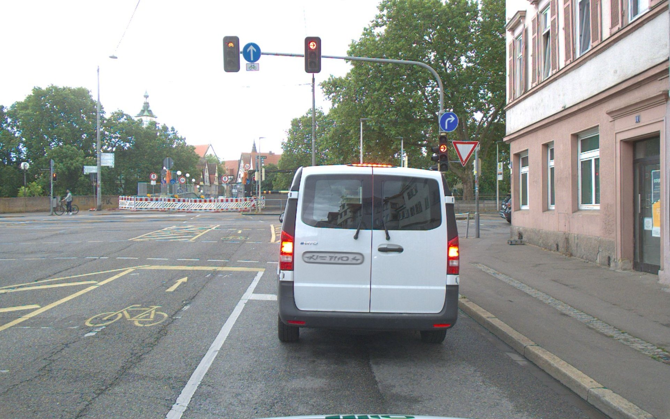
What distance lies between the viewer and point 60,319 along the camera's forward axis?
7.11 metres

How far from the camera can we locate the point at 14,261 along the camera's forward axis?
13.0 m

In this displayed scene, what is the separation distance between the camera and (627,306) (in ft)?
26.7

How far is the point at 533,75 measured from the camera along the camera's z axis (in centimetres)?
1677

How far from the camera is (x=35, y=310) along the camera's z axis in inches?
301

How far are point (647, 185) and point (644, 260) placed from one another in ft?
4.86

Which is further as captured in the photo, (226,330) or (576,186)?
(576,186)

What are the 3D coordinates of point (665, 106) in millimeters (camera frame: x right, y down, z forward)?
(5699, -1663, 9892)

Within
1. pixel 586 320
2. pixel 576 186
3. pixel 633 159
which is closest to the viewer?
pixel 586 320

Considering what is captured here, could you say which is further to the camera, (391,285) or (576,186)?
(576,186)

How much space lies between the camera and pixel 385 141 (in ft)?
167

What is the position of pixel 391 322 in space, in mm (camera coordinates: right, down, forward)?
(488, 1056, 5371)

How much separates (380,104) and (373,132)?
6.51 meters

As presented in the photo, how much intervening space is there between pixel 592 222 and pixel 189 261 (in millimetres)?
9296

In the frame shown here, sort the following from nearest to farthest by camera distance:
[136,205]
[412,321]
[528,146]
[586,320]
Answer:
1. [412,321]
2. [586,320]
3. [528,146]
4. [136,205]

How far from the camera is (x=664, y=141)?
9.91m

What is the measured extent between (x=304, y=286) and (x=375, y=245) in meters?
0.78

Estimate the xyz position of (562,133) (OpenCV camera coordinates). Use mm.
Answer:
(5808, -1807, 14719)

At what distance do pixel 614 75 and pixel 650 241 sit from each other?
3.35 metres

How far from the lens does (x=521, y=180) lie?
19.0 m

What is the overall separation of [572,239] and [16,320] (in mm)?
12152

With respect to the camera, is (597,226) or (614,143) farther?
(597,226)

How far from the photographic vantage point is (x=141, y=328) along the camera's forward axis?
6631mm
